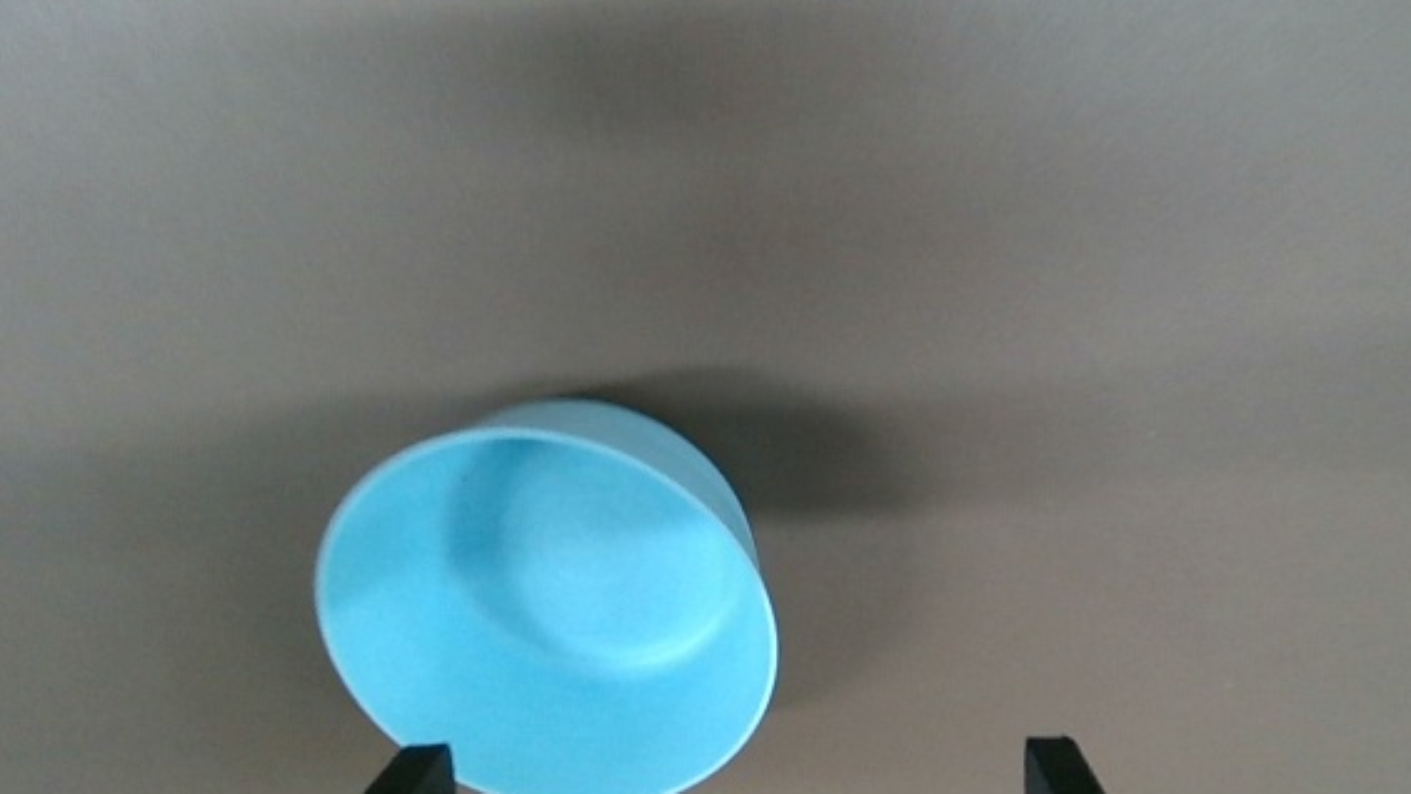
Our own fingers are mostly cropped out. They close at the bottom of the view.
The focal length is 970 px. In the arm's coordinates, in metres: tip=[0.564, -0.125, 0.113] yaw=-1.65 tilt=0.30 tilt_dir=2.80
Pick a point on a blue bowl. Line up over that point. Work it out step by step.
Blue bowl: at (540, 593)
Where the gripper would land: (796, 450)
Offset right in the picture ≈ -0.078 m
Offset up in the picture ≈ -0.048 m
Picture right, in the arm's axes = (cos(yaw), sin(yaw)) = (cos(-1.65), sin(-1.65)) = (-0.079, -0.997)
Picture up, in the arm's axes = (-sin(yaw), cos(yaw)) = (0.997, -0.079)
Move = offset right × picture right + offset up × picture up = -0.078 × (-0.079, -0.997) + (-0.048) × (0.997, -0.079) = (-0.042, 0.082) m
Target = tip + move = (0.564, -0.125) + (-0.042, 0.082) = (0.522, -0.043) m
Length of the move = √((-0.042)² + 0.082²) = 0.092 m
Lined up before the move (within 0.02 m)? 0.092 ≥ 0.02, so no
